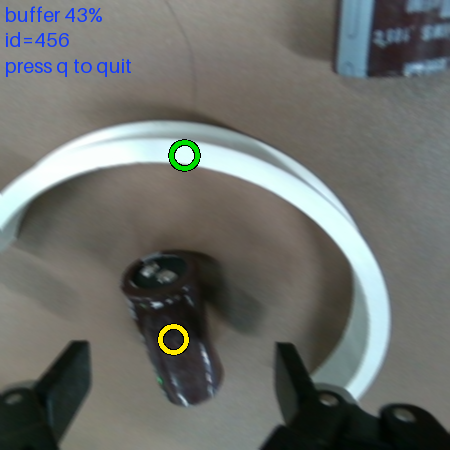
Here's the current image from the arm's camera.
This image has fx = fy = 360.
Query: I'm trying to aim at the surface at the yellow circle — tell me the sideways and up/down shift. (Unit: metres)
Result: Left 0.001 metres, then up 0.023 metres.
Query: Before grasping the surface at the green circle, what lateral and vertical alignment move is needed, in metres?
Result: Right 0.005 metres, then up 0.088 metres.
